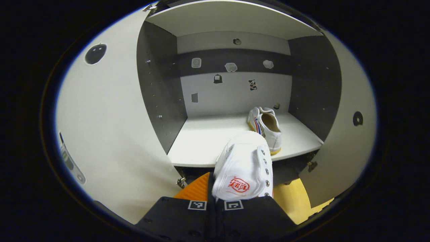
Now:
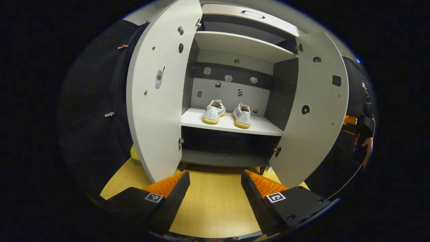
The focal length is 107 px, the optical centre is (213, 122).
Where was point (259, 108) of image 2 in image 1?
[281, 101]
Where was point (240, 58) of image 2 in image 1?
[240, 37]
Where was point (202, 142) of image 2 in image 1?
hidden
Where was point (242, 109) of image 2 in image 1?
[264, 117]
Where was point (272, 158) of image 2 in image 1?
[304, 172]
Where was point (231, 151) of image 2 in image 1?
hidden
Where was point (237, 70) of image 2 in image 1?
[240, 53]
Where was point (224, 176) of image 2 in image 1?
hidden
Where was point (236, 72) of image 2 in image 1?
[240, 56]
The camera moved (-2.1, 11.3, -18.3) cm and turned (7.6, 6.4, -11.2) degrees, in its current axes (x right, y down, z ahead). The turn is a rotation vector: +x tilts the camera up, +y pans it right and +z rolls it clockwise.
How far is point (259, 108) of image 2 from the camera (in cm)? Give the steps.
In image 1: (281, 101)
Lens distortion: too large to triangulate
Estimated depth ≈ 61.7 cm
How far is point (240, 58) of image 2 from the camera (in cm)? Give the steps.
In image 1: (240, 37)
Lens distortion: too large to triangulate
Estimated depth ≈ 51.9 cm
